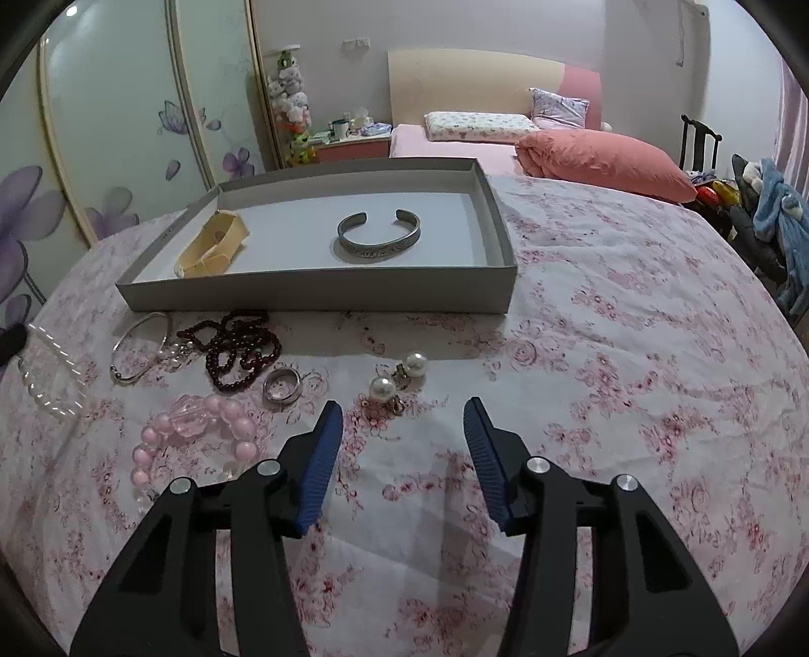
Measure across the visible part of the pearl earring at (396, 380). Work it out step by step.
Actual size ~ 3.0 cm
Endpoints: (383, 403), (413, 352)
Apparent size = sqrt((413 - 383)**2 + (403 - 352)**2) = 59 px
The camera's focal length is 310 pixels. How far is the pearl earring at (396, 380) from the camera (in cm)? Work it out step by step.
Depth = focal length * actual size / apparent size = 310 * 3.0 / 59 = 15.8 cm
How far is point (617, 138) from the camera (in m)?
0.87
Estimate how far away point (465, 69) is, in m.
1.45
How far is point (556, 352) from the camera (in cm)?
16.0
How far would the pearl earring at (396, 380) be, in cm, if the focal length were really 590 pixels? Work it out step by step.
Depth = focal length * actual size / apparent size = 590 * 3.0 / 59 = 30.0 cm
